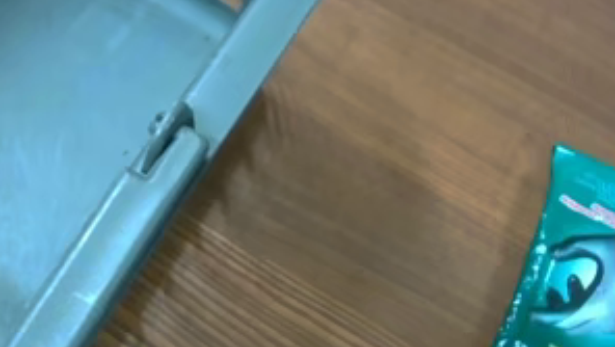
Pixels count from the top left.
How much more remote from the camera is the spot at pixel (557,210) than the spot at pixel (173,260)? Use cm.
Roughly 6.8cm farther from the camera.
What's the range from the camera to the spot at pixel (229,273)? Use cm.
Around 45.4cm.
What's the depth of the spot at pixel (266,206) in this frame? Use cm.
Maybe 48.2cm.
